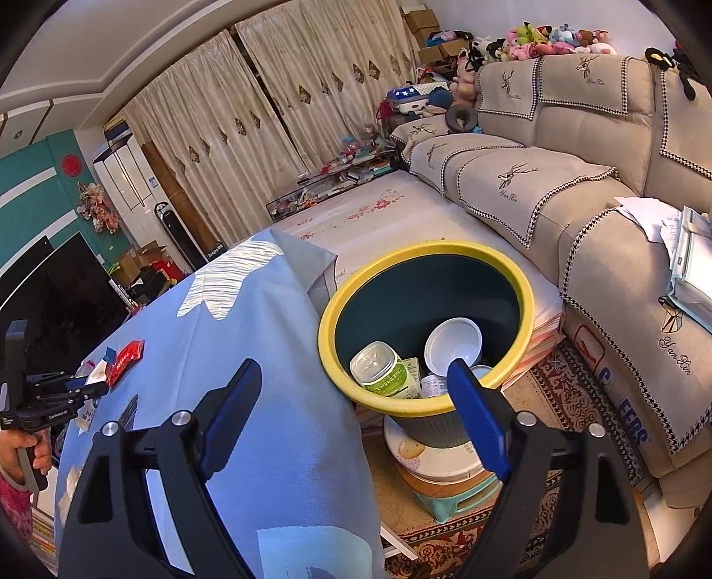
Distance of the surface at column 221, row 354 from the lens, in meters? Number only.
0.266
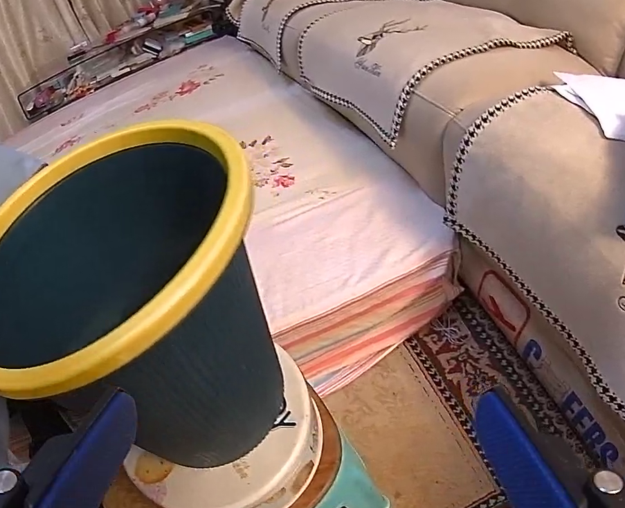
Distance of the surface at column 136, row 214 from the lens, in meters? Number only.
0.351
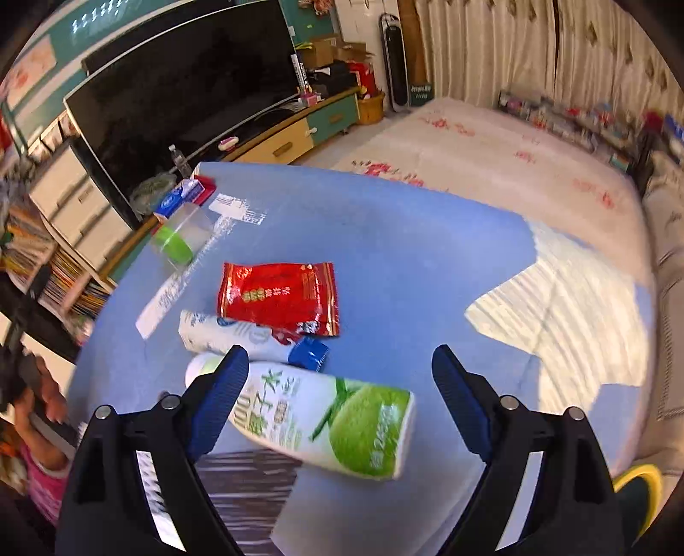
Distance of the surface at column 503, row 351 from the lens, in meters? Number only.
0.154
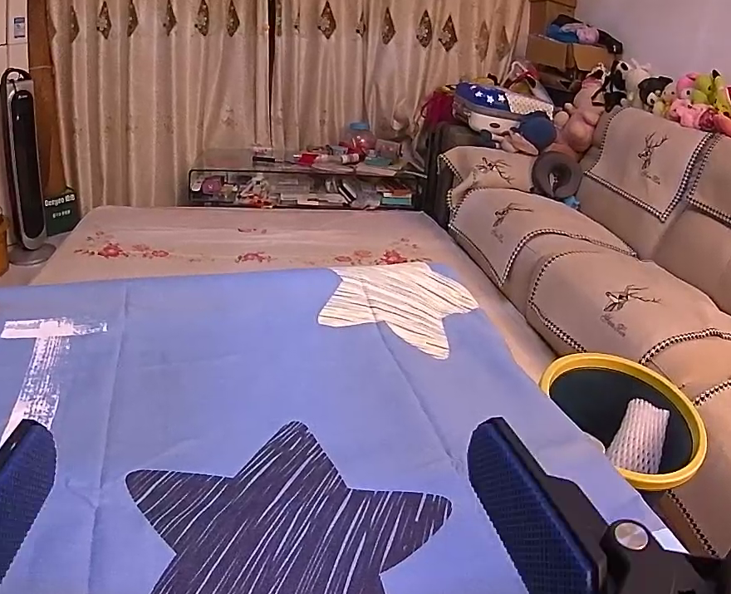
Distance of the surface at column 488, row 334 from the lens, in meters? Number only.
0.560
